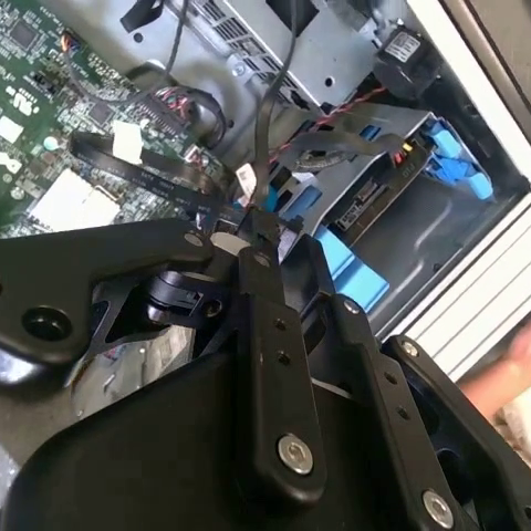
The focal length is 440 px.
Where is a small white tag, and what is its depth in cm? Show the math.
Pixel: (126, 133)
Endpoints: (114, 142), (142, 142)
Size in pixels = 142 - 114 = 28 px
Physical size ~ 1.3 cm
Depth = focal length * physical size / size in pixels = 440 * 1.3 / 28 = 20.4 cm
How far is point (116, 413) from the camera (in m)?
0.066
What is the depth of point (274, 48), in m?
0.225
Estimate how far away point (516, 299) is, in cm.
49.1
